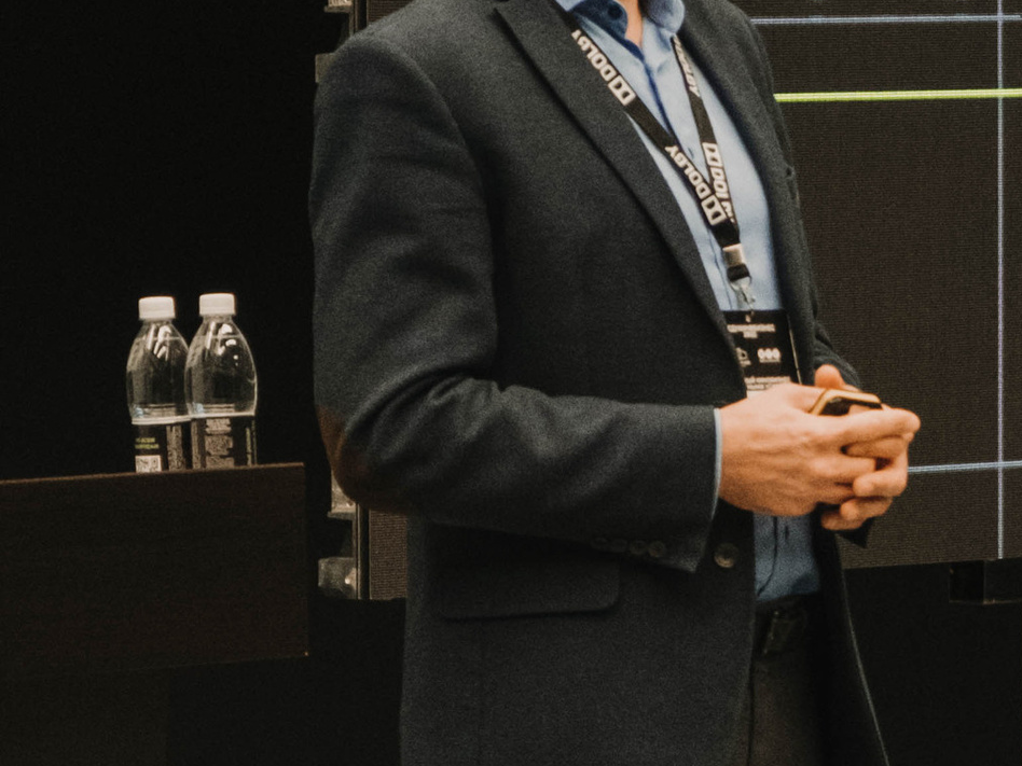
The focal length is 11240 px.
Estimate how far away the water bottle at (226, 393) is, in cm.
1020.0
